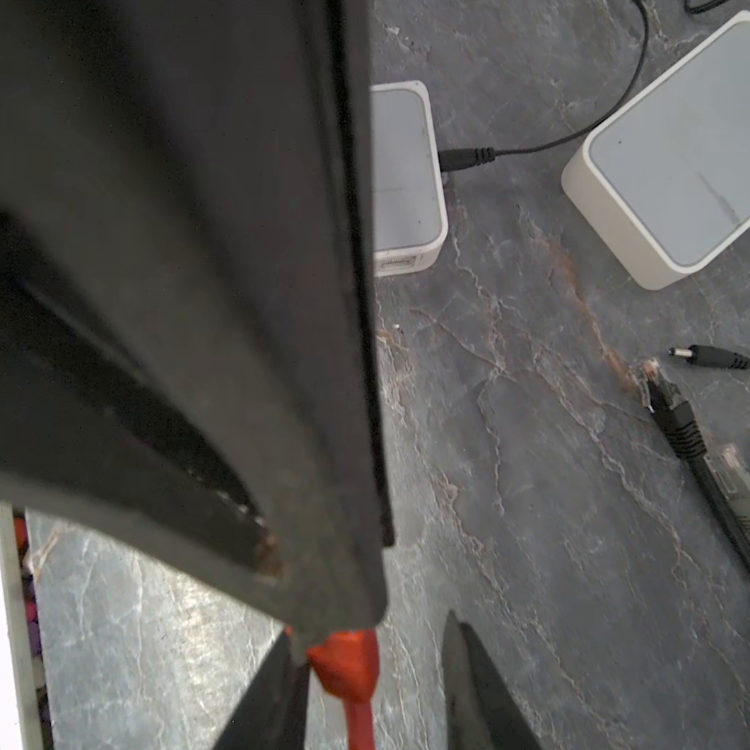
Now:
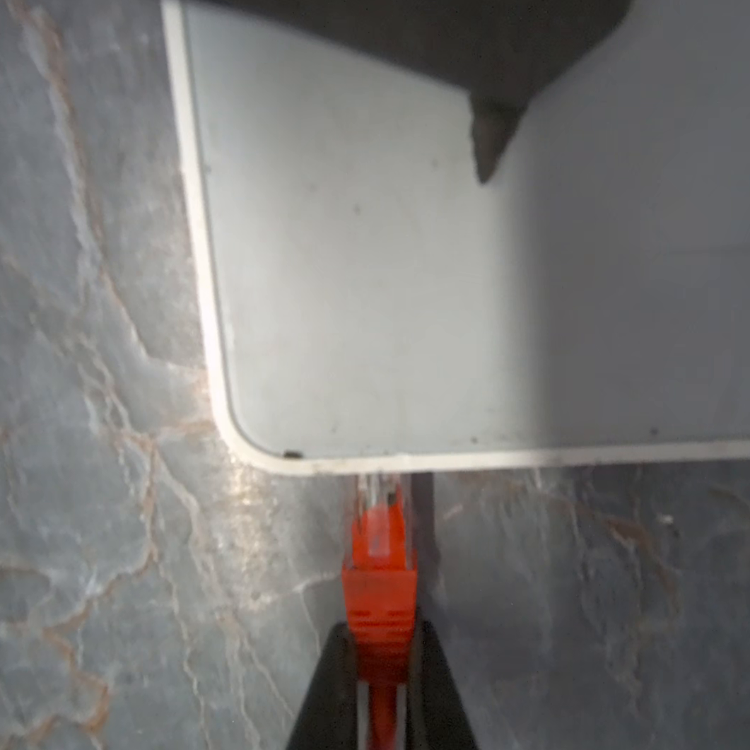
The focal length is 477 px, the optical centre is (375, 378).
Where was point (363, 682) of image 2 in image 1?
on the gripper
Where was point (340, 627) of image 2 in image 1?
on the gripper
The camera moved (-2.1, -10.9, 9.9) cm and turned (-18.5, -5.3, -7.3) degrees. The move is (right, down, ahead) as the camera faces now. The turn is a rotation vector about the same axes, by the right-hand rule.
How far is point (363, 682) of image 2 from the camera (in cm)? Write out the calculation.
Same point in image 1: it moves with the camera, so can't triangulate
Depth by eye ≈ 8.9 cm
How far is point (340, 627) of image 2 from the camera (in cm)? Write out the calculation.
Same point in image 1: it moves with the camera, so can't triangulate
Depth by eye ≈ 8.9 cm
